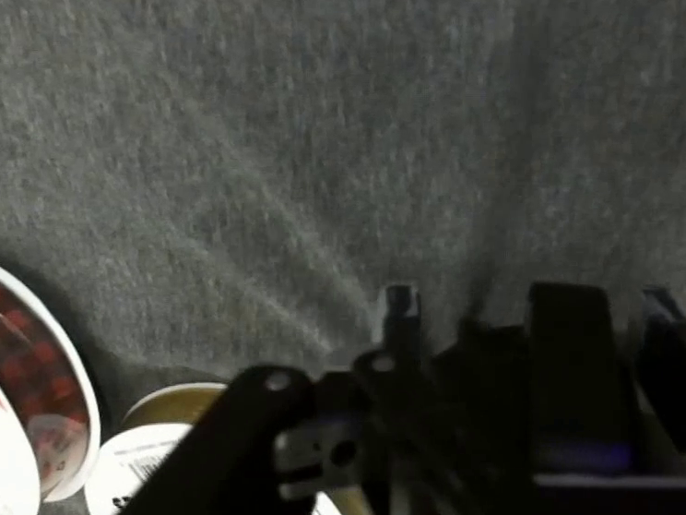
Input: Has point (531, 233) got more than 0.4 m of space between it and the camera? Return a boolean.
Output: false
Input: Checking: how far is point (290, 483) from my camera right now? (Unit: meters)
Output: 0.115
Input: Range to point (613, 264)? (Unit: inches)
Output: 7.0
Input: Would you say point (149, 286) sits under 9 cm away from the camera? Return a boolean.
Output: false
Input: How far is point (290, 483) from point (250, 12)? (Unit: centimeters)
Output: 11.6
